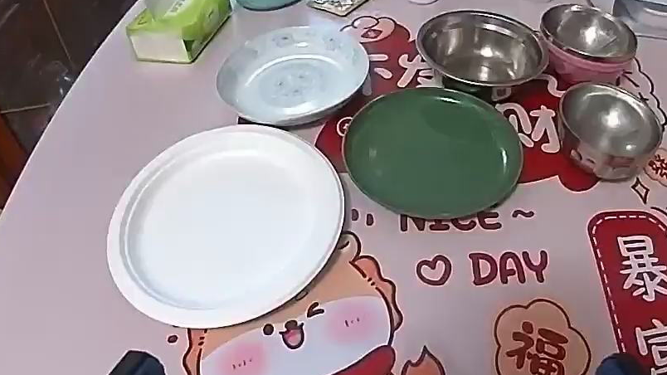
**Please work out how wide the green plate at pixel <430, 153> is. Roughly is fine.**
0.18 metres

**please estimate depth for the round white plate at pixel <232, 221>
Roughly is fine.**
0.47 metres

